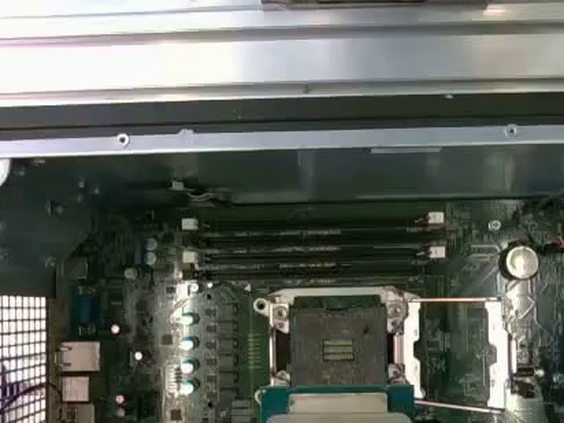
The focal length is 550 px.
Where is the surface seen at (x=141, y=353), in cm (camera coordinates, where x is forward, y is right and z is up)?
(32.7, -8.5, -8.6)

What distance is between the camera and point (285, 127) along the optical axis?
0.642 feet

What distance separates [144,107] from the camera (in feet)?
0.66

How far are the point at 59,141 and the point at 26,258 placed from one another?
0.09 meters

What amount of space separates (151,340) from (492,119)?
238 millimetres

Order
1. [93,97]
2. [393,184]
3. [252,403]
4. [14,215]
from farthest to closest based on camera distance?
[93,97], [252,403], [393,184], [14,215]

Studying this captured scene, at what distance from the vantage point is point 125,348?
0.33 metres

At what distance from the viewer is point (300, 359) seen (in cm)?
32.2

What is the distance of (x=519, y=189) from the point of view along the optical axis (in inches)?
12.62

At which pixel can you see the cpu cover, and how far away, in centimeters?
(460, 349), 32.1 centimeters

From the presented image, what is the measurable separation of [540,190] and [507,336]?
9.2 centimetres

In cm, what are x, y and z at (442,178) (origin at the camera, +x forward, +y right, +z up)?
(29.1, 8.7, 1.7)

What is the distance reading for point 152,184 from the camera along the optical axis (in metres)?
0.29

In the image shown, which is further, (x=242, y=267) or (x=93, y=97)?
(x=93, y=97)

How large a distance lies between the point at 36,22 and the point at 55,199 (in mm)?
192

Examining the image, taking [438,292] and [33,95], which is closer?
[438,292]

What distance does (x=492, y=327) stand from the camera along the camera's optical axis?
0.28m

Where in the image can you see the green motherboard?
(129, 337)

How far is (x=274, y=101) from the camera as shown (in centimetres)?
19.7
